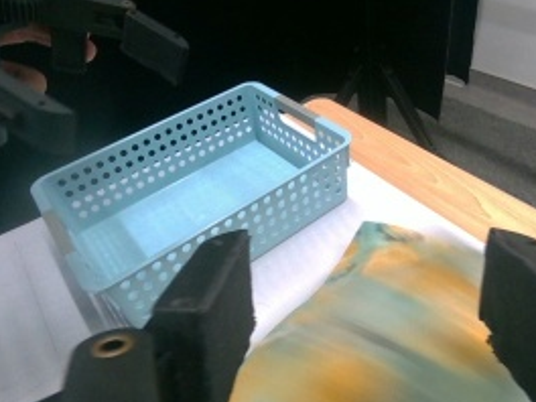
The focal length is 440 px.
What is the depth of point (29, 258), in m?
0.51
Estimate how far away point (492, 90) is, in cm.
183.4
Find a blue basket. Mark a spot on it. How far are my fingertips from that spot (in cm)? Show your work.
Where the fingertips would meet: at (363, 262), depth ~ 11.2 cm
Blue basket: at (238, 165), depth ~ 58.9 cm
Forward = object depth - fingertip depth = 58.9 - 11.2 = 47.7 cm
Right of the fingertips ~ -12.8 cm
Down from the fingertips ~ -10.2 cm
Total distance = sqrt(forward**2 + right**2 + down**2) = sqrt(47.7**2 + (-12.8)**2 + (-10.2)**2) = 50.4 cm
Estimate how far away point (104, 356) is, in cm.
6.4
